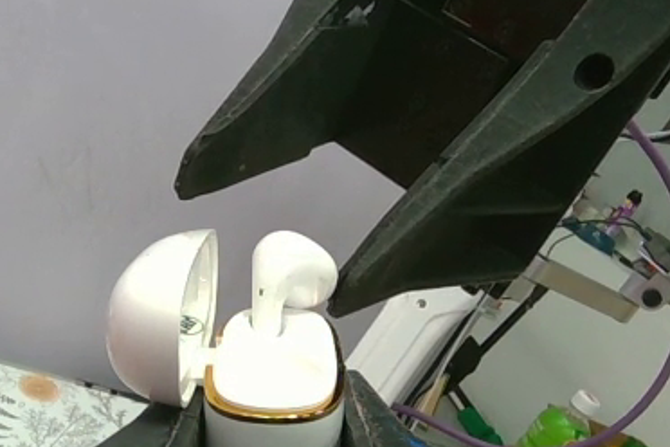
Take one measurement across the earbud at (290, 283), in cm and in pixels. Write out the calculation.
Physical size ≈ 1.7 cm
Edges: (252, 283), (335, 285)
Size in pixels = √((335 - 252)² + (285 - 283)²) = 83 px
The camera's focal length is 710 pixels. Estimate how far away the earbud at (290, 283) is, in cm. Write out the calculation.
Distance from the camera = focal length · physical size / size in pixels = 710 · 1.7 / 83 = 14.5 cm
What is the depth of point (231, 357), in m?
0.122
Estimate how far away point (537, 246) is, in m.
0.202
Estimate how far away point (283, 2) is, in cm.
65.0
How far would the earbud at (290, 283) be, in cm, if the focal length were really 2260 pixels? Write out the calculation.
Distance from the camera = focal length · physical size / size in pixels = 2260 · 1.7 / 83 = 46.3 cm
